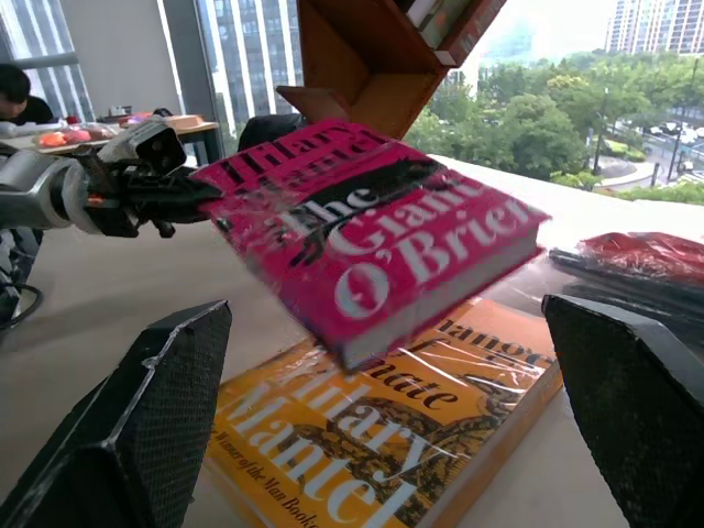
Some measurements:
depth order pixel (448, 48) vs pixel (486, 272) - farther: Pixel (448, 48).
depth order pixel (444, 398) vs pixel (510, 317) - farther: Pixel (510, 317).
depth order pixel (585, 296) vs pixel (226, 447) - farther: Pixel (585, 296).
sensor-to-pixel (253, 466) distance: 21.0 centimetres.
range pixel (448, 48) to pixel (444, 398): 41.6 centimetres.
